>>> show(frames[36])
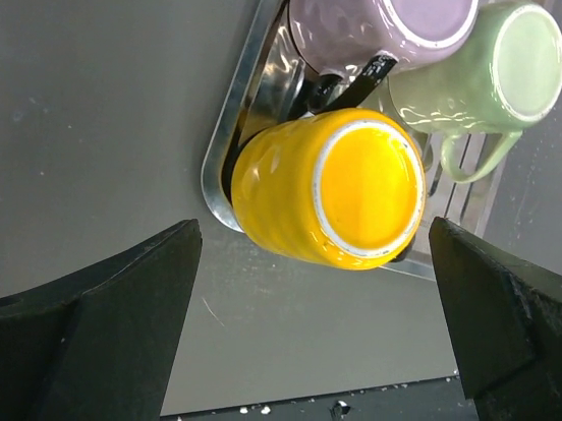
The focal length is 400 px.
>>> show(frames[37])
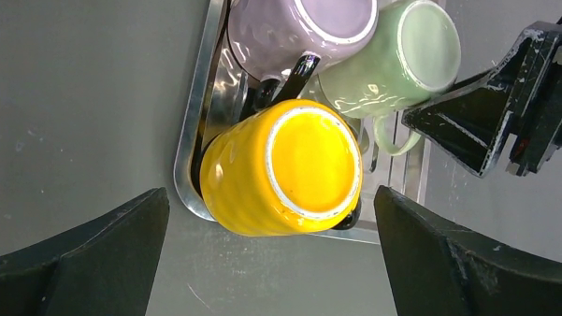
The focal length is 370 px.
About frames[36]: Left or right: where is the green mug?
Right
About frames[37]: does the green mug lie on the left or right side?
Right
